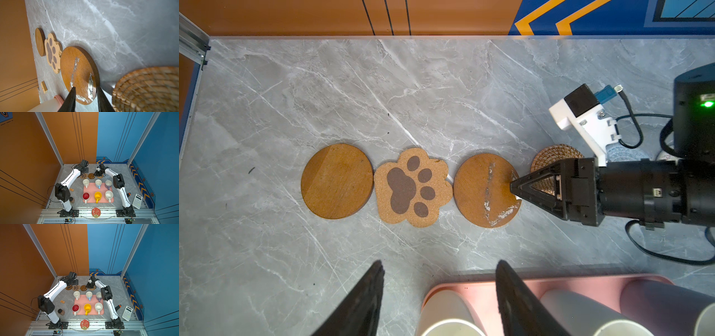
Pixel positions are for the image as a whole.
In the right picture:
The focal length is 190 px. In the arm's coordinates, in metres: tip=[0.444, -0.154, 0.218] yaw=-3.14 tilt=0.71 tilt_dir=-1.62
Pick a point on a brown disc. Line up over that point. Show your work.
Brown disc: pixel (337, 180)
Going straight down, the gripper lands at: (433, 233)
Gap right in the picture ≈ -0.149 m
Gap up in the picture ≈ 0.076 m
Picture right, in the arm's axes = (cos(yaw), sin(yaw)) = (cos(-3.14), sin(-3.14)) = (-1.000, -0.002)
Picture up, in the arm's axes = (-sin(yaw), cos(yaw)) = (0.002, -1.000)
Move = gap right · picture right + gap up · picture up = -0.149 · (-1.000, -0.002) + 0.076 · (0.002, -1.000) = (0.149, -0.076) m
Goal = tip + move = (0.444, -0.154) + (0.149, -0.076) = (0.593, -0.230) m
Distance to move = √(0.149² + (-0.076)²) = 0.167 m
Already lined up (within 0.02 m)? 0.167 ≥ 0.02, so no
